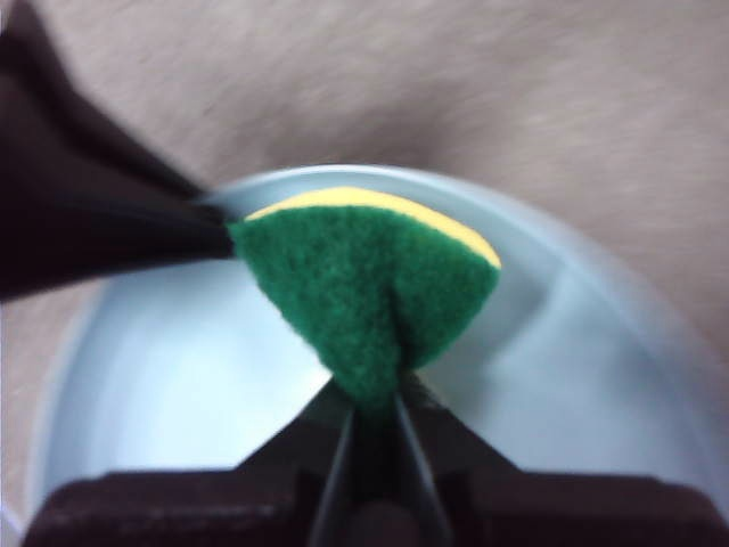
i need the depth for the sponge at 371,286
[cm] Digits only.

13.8

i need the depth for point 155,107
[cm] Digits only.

34.6

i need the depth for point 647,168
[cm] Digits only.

27.7

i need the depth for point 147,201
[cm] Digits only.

15.8

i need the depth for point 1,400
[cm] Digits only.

27.9

